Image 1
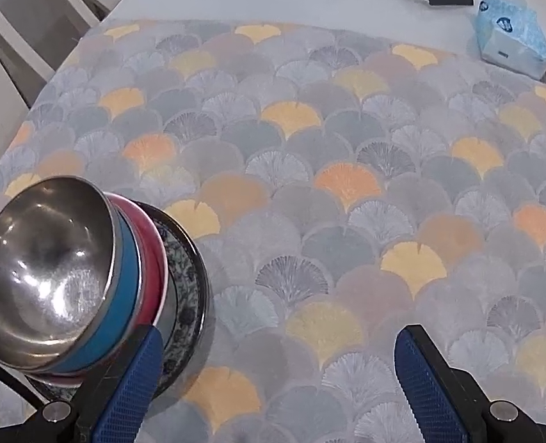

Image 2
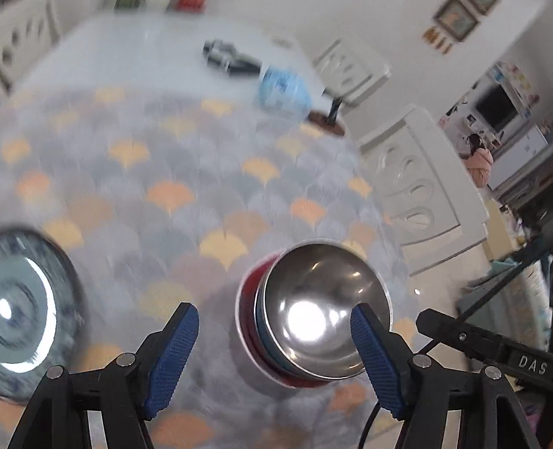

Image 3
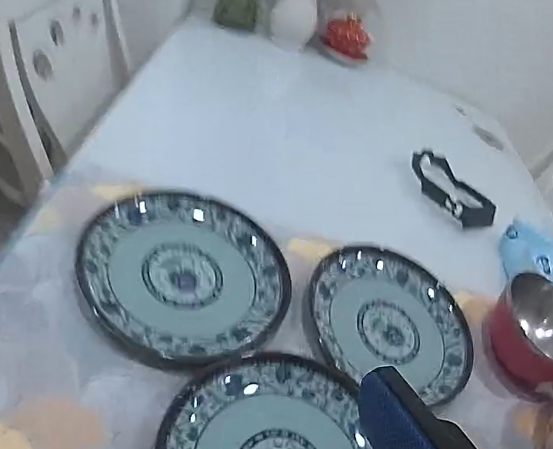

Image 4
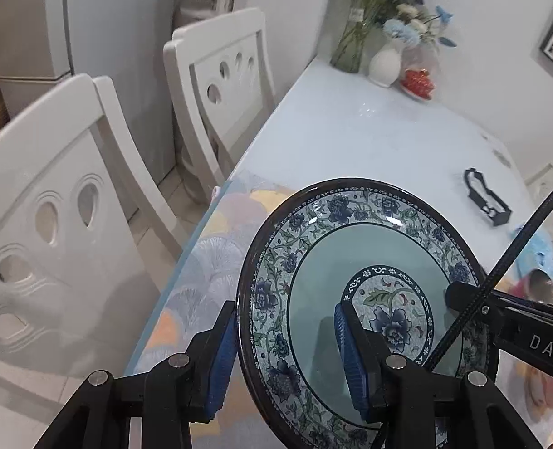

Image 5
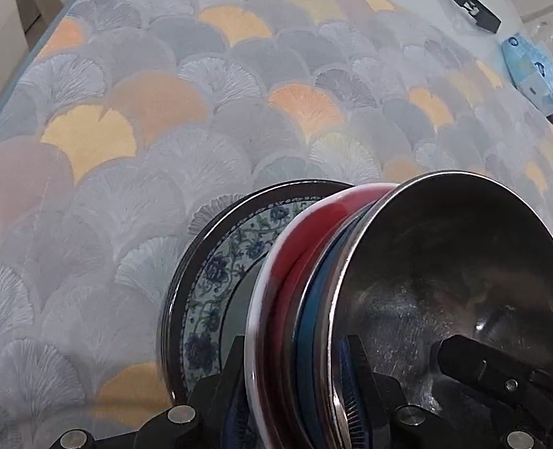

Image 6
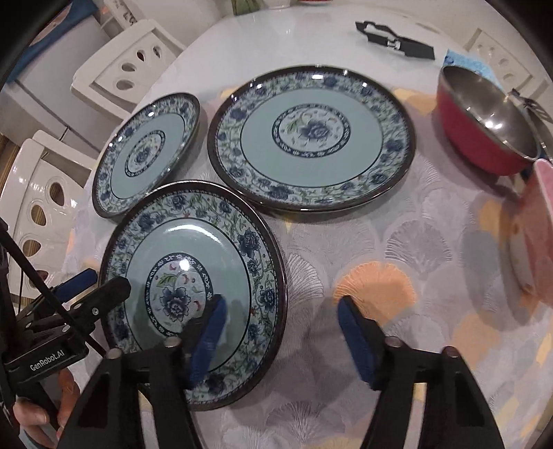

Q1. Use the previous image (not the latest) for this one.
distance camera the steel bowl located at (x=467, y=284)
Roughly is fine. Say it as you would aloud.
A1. six inches

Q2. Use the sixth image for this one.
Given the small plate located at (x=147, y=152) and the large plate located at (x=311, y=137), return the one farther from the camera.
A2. the small plate

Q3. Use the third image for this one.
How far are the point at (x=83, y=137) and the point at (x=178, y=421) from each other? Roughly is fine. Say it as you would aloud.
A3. twenty inches

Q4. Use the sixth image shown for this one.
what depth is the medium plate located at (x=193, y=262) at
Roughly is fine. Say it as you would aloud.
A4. six inches

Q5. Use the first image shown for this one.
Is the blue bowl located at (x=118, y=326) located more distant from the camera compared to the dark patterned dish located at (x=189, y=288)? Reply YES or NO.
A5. NO

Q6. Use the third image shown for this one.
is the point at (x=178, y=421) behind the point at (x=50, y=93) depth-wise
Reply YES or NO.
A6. NO

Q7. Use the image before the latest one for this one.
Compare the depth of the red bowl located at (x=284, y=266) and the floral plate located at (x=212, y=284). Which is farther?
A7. the floral plate

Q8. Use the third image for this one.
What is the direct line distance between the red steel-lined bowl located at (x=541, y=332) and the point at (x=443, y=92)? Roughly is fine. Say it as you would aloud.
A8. thirty inches

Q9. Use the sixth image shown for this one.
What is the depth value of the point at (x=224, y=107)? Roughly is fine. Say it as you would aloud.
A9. seven inches

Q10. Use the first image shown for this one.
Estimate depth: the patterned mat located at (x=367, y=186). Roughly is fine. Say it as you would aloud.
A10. thirteen inches

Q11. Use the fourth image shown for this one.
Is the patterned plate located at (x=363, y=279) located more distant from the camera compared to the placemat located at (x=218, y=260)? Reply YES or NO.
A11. NO

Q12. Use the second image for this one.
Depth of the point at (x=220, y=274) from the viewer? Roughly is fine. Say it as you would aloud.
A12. eleven inches

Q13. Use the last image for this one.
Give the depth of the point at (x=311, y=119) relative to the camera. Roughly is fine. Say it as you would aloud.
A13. six inches

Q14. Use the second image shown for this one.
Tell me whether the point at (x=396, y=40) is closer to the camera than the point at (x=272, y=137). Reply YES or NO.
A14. NO

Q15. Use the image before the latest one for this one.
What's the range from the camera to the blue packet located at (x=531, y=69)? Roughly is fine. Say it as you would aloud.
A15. seventeen inches

